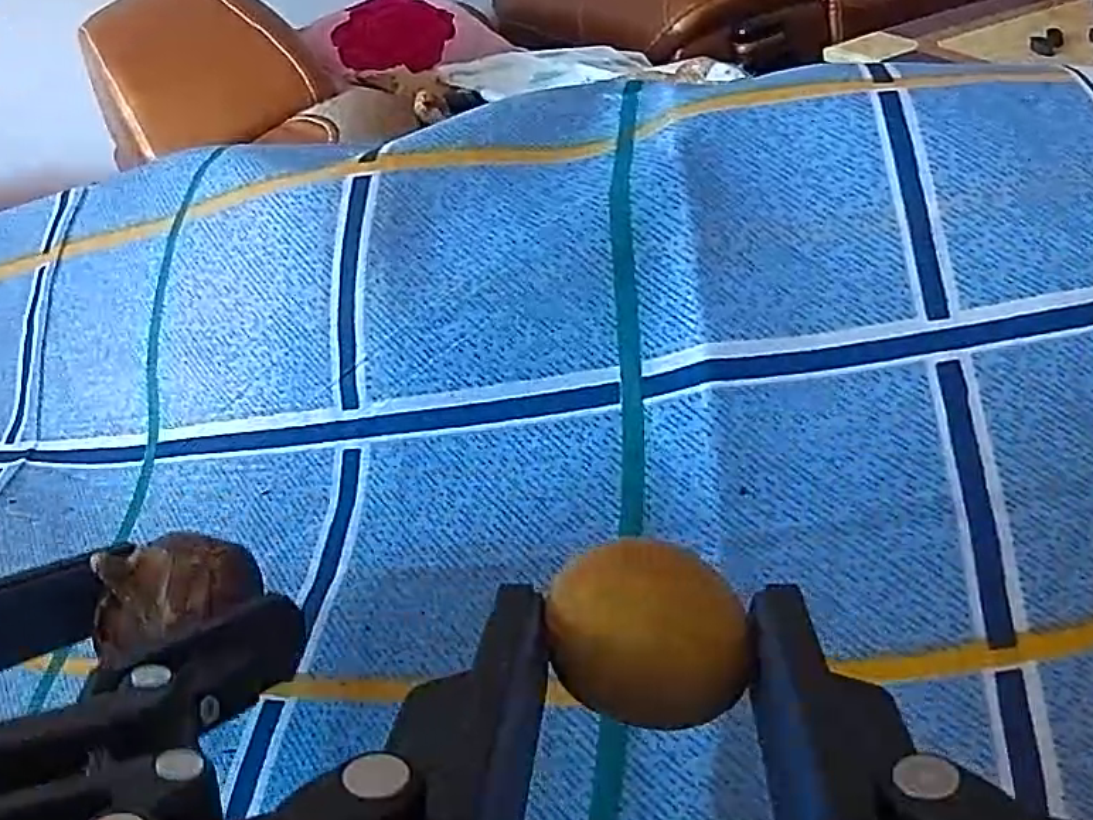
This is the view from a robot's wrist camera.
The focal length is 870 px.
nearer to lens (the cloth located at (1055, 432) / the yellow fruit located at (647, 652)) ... yellow fruit
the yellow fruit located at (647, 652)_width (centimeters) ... 2.6
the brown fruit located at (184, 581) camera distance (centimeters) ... 15.2
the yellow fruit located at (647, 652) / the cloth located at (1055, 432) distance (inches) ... 4.8
